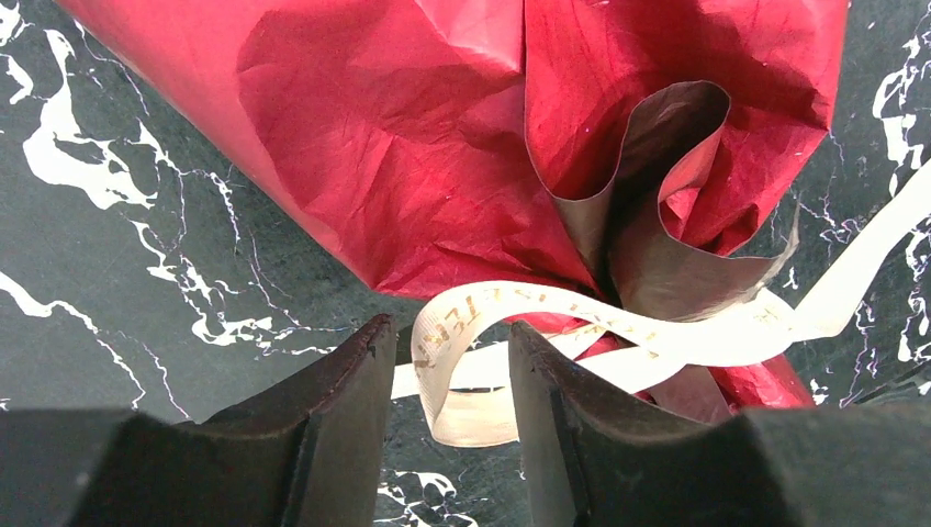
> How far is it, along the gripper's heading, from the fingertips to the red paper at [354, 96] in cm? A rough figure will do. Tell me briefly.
Estimated 3 centimeters.
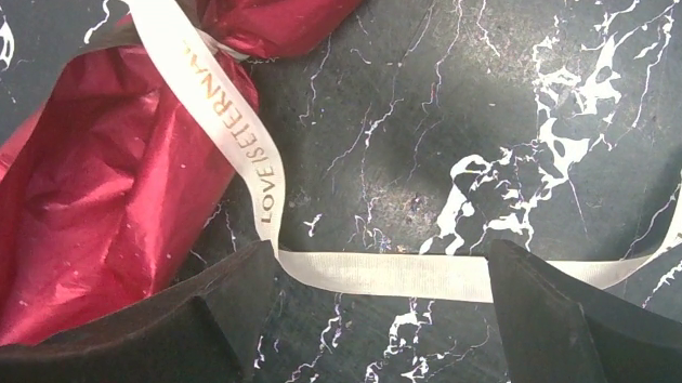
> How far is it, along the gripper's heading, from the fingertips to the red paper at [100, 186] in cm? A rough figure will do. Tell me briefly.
Estimated 6 centimeters.
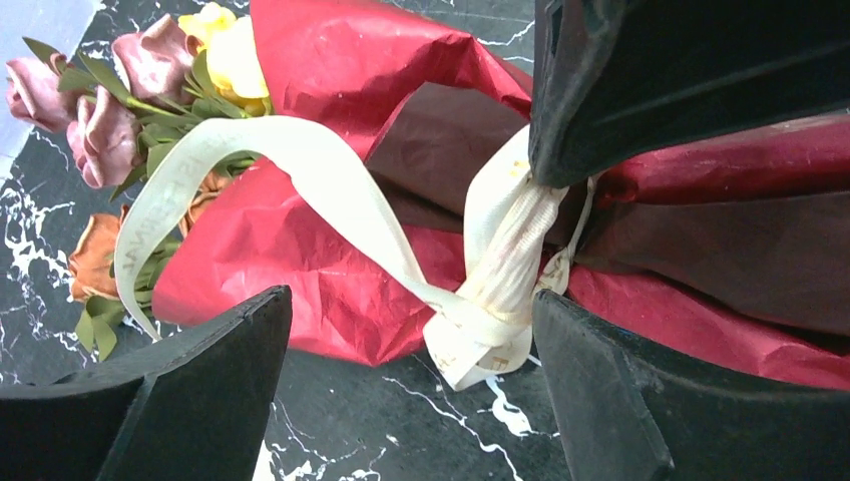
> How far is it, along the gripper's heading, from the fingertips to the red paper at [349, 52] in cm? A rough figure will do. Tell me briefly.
Estimated 10 centimeters.
